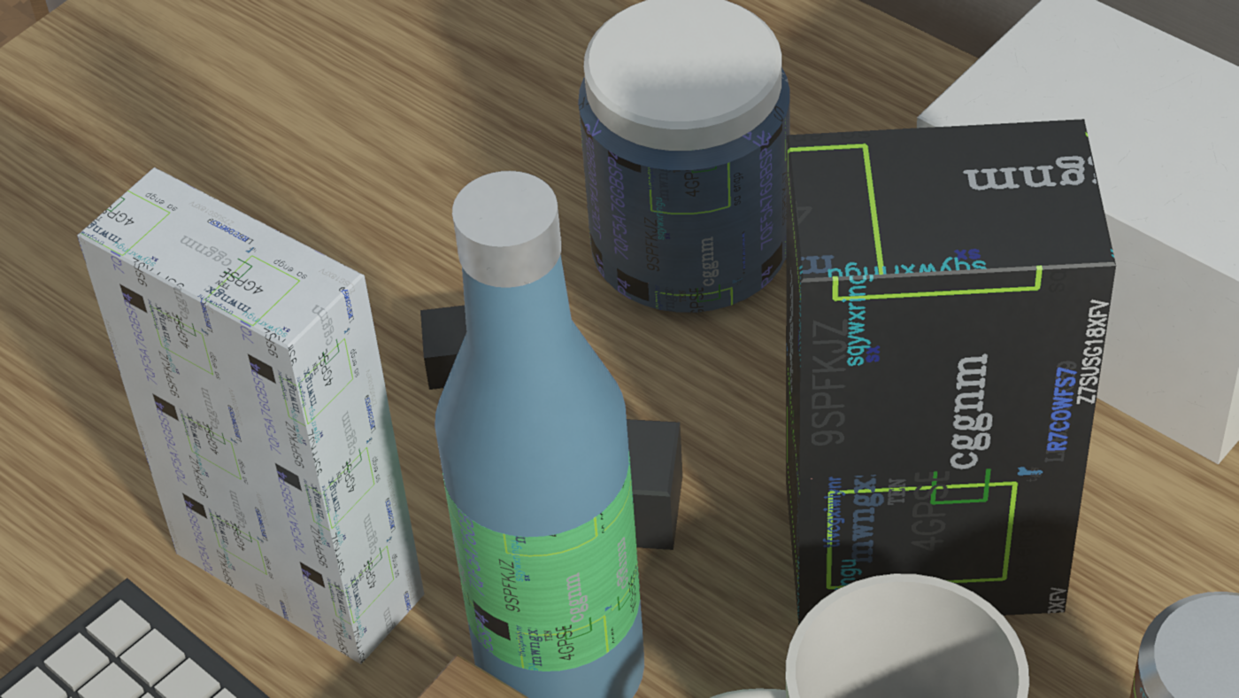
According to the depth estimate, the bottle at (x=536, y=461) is 29.4 in from the camera.
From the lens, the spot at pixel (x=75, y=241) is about 40.4 in away.
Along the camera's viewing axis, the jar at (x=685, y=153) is 36.0 in out.
